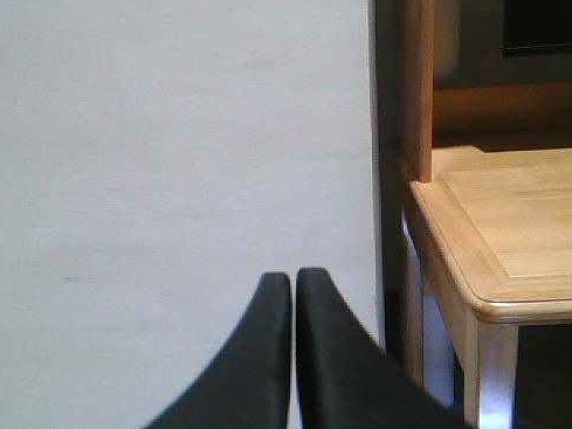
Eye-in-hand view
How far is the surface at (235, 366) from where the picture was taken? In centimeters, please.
It's roughly 8.4 cm from the lens.

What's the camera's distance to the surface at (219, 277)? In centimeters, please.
About 87.2 cm from the camera.

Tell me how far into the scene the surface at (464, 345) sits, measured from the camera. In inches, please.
23.8 in from the camera.

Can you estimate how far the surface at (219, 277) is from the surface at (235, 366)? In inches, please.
My estimate is 31.4 in.

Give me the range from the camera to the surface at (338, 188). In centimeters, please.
80.9 cm, roughly.

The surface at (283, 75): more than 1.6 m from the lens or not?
No

